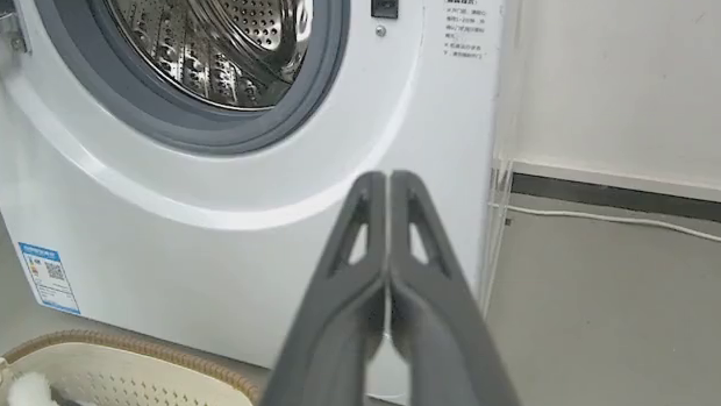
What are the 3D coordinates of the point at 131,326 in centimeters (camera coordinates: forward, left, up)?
(75.8, 29.5, -15.8)

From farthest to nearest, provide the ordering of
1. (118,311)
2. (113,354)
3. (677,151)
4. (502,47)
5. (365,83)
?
(677,151)
(118,311)
(113,354)
(365,83)
(502,47)

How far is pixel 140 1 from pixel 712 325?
854 millimetres

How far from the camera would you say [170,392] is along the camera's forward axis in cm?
59.0

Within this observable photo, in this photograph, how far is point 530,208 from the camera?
1031mm

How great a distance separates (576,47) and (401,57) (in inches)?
21.56

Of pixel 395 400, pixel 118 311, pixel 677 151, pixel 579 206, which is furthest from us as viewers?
pixel 579 206

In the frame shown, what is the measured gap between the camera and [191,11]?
0.745m

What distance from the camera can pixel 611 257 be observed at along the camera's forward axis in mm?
910

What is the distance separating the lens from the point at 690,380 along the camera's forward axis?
27.86 inches

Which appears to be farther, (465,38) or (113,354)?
(113,354)

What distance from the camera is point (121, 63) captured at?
616 millimetres

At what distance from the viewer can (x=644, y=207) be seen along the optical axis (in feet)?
3.233

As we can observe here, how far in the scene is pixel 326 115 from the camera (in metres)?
0.509

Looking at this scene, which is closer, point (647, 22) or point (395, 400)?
point (395, 400)

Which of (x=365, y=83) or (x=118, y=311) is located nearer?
(x=365, y=83)

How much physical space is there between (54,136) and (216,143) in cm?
20.1

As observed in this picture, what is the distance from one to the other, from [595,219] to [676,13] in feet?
1.195

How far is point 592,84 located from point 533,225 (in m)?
0.257

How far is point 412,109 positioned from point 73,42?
0.360 meters

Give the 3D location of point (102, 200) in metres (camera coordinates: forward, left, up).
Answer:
(0.645, 0.288, 0.004)

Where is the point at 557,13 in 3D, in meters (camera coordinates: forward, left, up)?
(0.867, -0.310, 0.299)

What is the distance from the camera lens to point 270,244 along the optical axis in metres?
0.590
